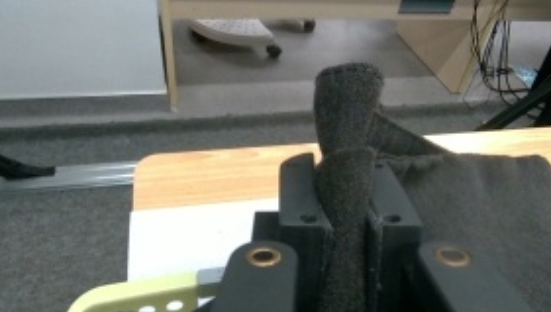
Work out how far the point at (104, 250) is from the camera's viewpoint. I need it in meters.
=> about 1.053 meters
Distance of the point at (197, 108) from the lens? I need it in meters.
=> about 1.517 meters
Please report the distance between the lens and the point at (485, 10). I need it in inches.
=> about 60.2 inches
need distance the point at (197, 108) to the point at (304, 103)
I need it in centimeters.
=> about 40.0 centimeters
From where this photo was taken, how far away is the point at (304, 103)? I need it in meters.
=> about 1.611 meters
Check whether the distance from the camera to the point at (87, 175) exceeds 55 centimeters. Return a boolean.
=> true
